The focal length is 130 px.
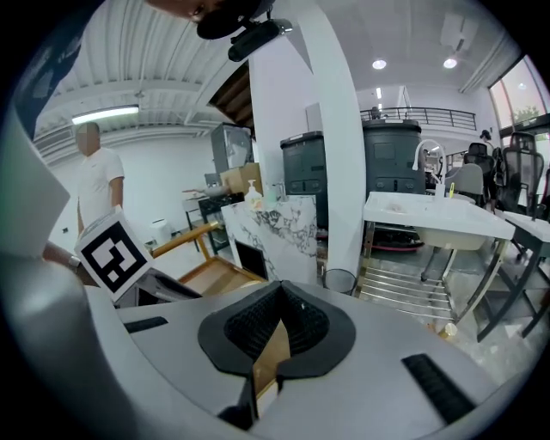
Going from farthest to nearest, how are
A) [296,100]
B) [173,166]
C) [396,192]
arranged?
[173,166], [296,100], [396,192]

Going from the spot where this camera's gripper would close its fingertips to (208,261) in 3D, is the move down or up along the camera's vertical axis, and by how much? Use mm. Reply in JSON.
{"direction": "down", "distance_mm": 103}

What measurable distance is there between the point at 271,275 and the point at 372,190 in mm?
911

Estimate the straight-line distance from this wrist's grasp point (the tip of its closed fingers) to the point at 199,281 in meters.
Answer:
0.383

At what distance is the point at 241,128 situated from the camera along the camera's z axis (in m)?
1.895

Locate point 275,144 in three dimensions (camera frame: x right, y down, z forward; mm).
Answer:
(-74, -865, 1379)

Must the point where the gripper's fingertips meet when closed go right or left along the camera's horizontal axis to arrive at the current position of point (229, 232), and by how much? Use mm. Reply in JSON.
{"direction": "left", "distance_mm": 346}

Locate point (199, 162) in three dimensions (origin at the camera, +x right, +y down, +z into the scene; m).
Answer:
(-2.166, -1.499, 2.938)

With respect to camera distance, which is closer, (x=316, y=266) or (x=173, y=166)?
(x=316, y=266)

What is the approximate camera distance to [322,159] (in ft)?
3.367

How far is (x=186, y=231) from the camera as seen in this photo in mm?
2614

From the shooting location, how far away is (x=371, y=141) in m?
0.737

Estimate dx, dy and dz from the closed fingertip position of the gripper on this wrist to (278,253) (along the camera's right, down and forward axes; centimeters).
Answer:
(-0.7, 11.4, 50.8)

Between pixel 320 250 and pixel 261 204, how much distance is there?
0.652 metres

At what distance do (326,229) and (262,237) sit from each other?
0.775m

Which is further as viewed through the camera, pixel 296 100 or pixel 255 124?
pixel 296 100

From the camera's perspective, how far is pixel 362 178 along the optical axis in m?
0.636

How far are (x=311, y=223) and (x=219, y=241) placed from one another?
1.033 meters

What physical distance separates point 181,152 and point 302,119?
293.1cm

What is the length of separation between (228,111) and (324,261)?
3167 mm

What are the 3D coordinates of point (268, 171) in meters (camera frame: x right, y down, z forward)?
(-0.144, -0.523, 1.357)

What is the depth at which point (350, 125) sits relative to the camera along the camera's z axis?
0.574m

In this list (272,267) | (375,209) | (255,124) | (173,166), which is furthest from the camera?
(173,166)

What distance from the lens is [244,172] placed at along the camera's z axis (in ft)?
4.296

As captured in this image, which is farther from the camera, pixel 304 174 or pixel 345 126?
pixel 304 174

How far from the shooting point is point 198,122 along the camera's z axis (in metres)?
2.276

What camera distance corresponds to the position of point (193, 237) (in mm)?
395
